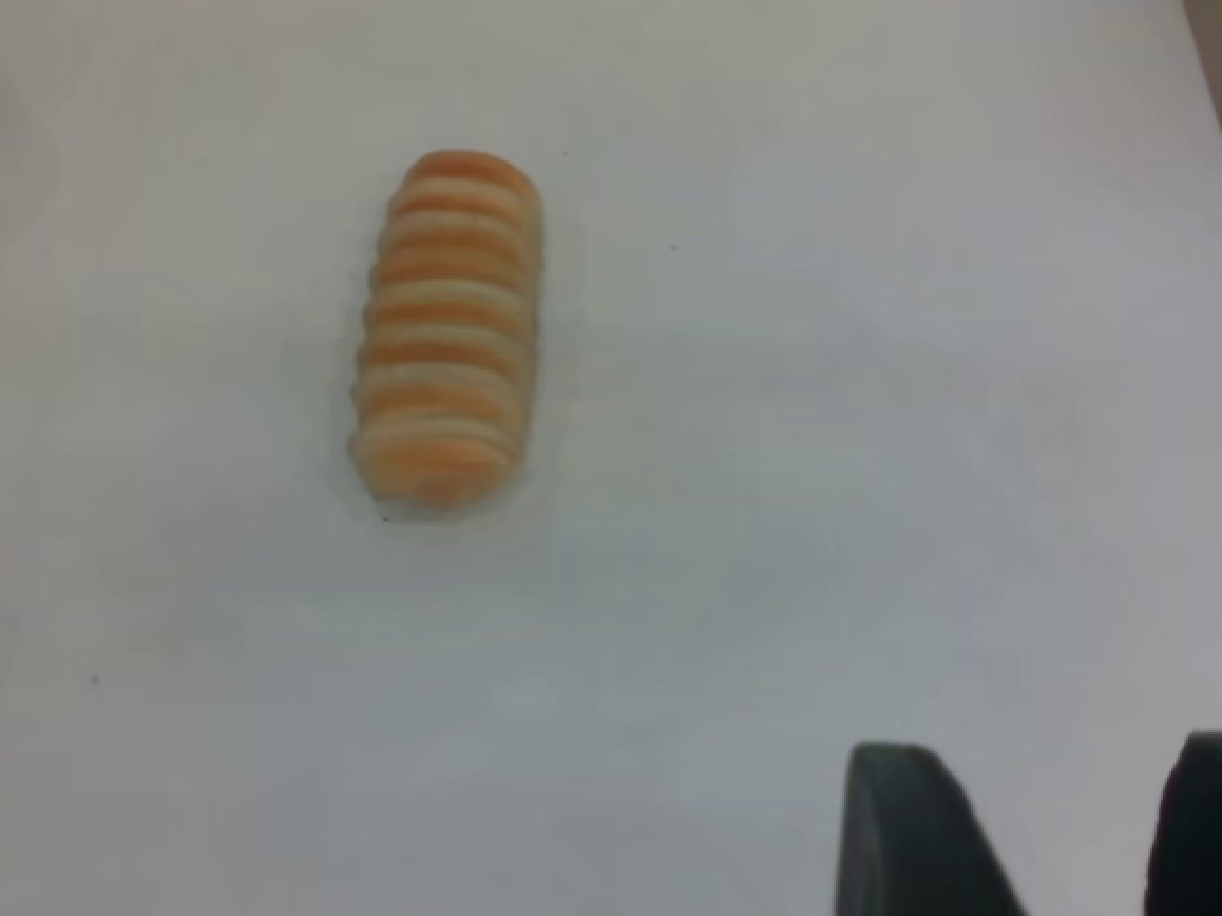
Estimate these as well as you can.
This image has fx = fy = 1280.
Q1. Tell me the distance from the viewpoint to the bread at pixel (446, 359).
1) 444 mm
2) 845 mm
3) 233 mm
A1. 1

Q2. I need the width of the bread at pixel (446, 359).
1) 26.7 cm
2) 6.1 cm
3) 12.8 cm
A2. 2

